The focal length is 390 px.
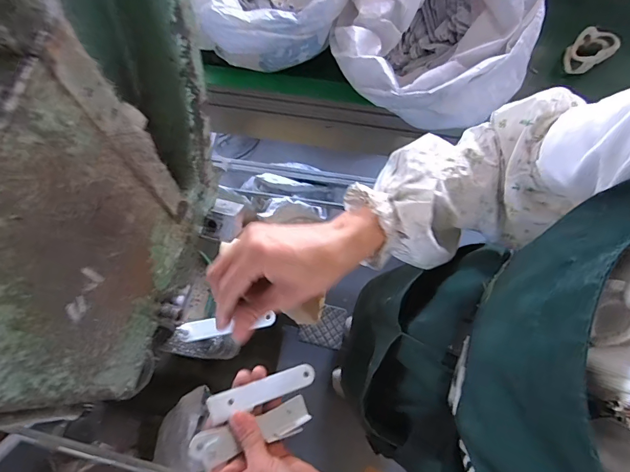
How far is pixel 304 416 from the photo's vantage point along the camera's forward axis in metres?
0.367

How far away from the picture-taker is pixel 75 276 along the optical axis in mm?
120

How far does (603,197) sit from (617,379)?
113 millimetres

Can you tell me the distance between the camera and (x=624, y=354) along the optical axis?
0.181 m

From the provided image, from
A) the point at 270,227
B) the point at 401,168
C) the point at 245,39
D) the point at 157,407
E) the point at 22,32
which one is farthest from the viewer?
the point at 157,407

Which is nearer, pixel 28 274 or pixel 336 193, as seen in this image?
pixel 28 274

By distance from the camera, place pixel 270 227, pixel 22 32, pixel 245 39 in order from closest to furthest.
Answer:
1. pixel 22 32
2. pixel 270 227
3. pixel 245 39

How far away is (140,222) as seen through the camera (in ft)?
0.498

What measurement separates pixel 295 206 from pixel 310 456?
784mm

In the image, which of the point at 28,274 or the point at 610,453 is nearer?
the point at 28,274

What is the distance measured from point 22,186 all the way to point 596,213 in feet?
0.906

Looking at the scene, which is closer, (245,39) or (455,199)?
(455,199)

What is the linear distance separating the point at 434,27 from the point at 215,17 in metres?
0.412

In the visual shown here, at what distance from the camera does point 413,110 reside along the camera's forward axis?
0.574m

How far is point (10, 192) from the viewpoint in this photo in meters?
0.090

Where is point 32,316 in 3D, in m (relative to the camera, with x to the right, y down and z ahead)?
(-0.076, 0.022, 0.105)

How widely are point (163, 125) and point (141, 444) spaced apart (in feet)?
4.476

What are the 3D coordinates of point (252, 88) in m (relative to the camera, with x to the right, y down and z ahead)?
(-0.113, -0.266, 0.699)

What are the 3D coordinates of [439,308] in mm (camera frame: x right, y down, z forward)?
(146, 85, 455)

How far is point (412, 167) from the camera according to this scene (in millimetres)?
331

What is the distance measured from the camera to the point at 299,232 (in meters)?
0.312

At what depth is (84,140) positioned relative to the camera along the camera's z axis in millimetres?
111

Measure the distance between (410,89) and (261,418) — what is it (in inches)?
18.47
